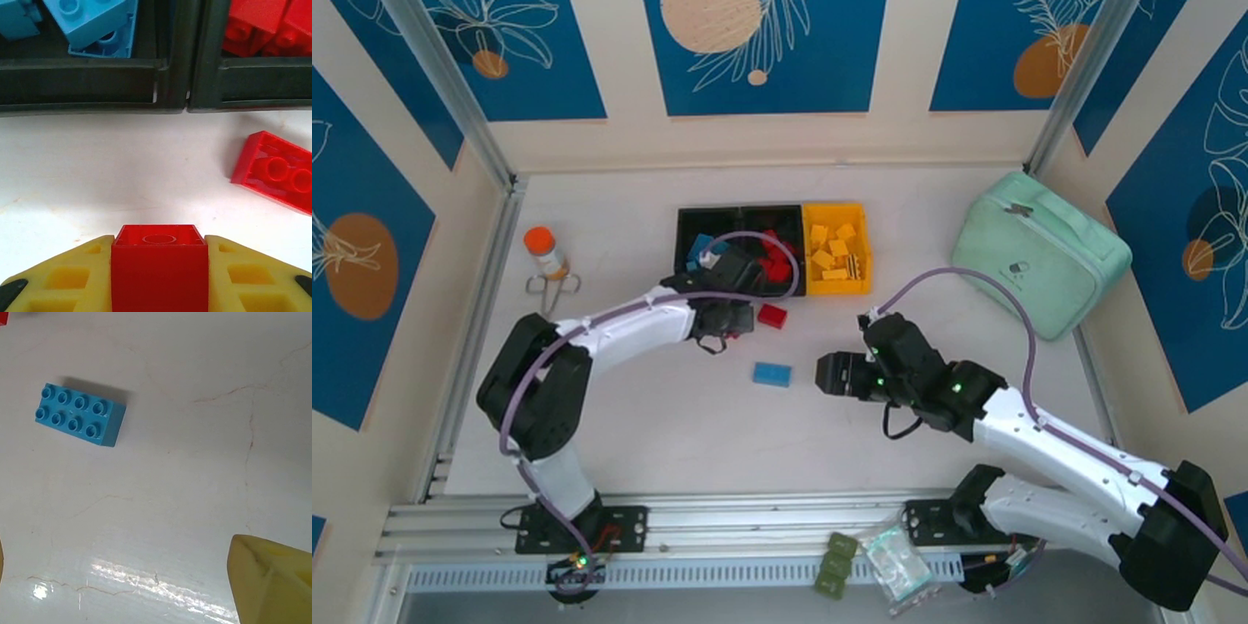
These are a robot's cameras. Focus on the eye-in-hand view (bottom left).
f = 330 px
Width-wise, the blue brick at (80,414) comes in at 3 centimetres.
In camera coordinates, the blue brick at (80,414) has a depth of 23 centimetres.
